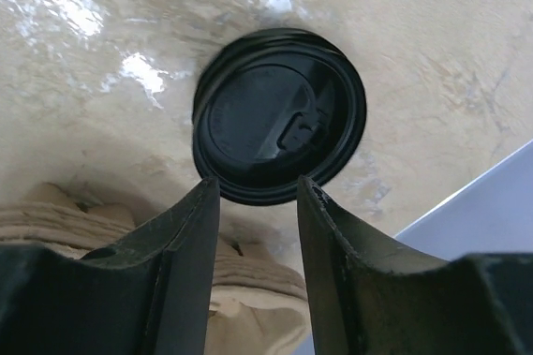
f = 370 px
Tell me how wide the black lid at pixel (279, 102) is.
90 mm
